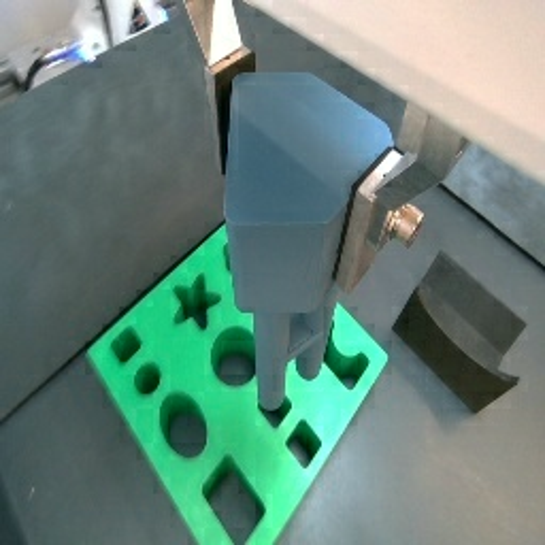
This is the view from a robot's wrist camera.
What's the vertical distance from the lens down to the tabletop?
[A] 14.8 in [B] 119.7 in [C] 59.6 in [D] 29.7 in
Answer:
A
